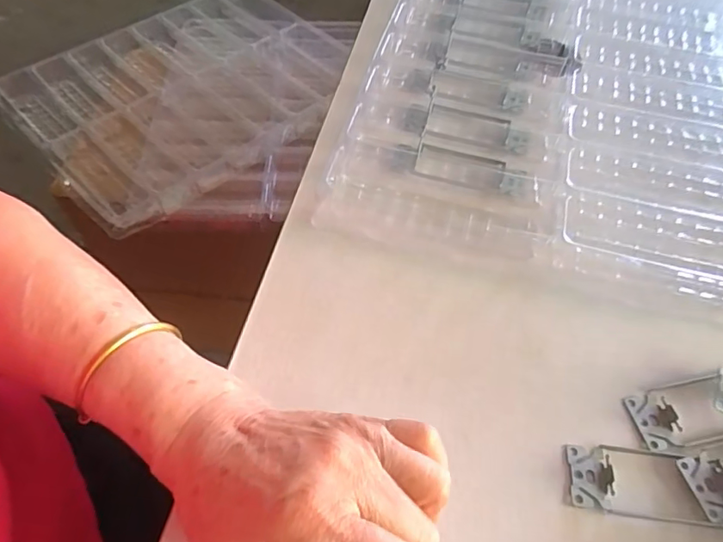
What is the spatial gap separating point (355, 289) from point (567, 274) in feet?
0.49

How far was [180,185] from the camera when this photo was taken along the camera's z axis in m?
0.64

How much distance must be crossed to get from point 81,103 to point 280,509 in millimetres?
742

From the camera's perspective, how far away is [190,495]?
0.24 meters

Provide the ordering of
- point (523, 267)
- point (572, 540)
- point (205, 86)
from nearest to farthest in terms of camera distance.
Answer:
point (572, 540)
point (523, 267)
point (205, 86)

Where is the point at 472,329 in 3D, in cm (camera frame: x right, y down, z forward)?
(7.2, 3.8, 33.7)

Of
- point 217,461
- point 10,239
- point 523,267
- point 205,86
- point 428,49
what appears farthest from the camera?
point 205,86

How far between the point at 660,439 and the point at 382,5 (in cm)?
48.5

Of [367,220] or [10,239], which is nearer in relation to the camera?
[10,239]

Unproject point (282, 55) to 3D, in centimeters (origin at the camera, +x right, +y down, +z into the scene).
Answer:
(-12.5, -34.3, 82.9)

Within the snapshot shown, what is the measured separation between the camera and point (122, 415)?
0.27 metres

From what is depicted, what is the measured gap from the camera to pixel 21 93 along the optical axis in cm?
74.3

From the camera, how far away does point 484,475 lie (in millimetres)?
290

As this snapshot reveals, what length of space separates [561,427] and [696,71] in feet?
1.27

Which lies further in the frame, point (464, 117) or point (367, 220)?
point (464, 117)

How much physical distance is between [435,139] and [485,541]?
29.8 cm

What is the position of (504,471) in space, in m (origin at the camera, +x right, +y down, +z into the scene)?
(0.080, 0.112, 0.290)

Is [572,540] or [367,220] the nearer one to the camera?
[572,540]

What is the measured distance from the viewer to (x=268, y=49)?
32.90 inches

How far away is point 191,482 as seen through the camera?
0.24 m

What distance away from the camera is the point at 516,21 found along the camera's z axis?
518 mm

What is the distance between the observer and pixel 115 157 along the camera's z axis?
67.0 centimetres

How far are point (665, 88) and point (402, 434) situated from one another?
1.351 ft
